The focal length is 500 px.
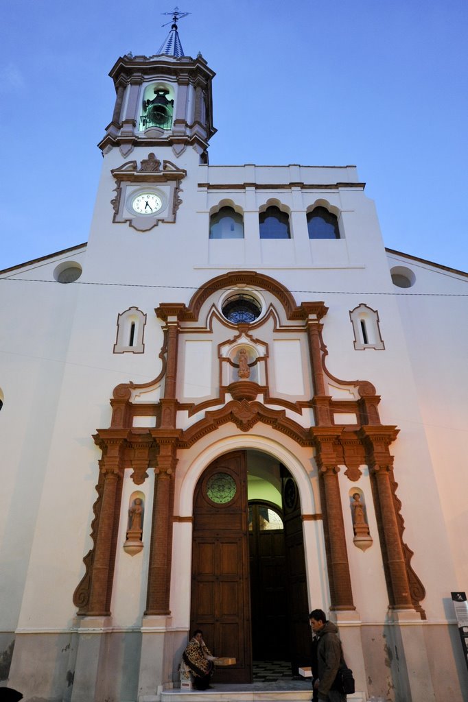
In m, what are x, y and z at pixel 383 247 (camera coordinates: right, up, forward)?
(4.19, 2.90, 13.98)

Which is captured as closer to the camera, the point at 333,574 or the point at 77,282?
the point at 333,574

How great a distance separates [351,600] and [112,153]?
14304 millimetres

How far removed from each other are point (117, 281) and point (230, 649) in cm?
907

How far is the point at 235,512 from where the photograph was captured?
1097 cm

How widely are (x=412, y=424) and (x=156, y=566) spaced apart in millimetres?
6289

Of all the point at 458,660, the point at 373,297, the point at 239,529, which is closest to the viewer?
the point at 458,660

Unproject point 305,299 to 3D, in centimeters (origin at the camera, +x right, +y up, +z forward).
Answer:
(186, 135, 1303)

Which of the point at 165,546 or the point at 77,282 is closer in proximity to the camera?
the point at 165,546

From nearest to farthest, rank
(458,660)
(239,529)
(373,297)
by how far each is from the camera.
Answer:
(458,660)
(239,529)
(373,297)

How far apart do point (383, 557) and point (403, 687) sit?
7.05 feet

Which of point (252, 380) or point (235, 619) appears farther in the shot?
point (252, 380)

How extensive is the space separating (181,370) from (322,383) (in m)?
3.36

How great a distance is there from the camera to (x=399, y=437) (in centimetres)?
1112

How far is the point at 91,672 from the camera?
8734 millimetres

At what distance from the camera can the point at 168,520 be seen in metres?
10.1

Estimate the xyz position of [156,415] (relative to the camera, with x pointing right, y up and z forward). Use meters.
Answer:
(-1.77, -1.45, 11.30)

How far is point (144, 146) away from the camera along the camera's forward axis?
635 inches

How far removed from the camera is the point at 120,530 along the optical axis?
10.2 m

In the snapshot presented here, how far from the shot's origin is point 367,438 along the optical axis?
1076cm

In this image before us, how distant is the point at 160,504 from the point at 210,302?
5.31 metres

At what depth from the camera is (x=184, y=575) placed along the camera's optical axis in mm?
9914

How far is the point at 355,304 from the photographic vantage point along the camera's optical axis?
42.6 feet
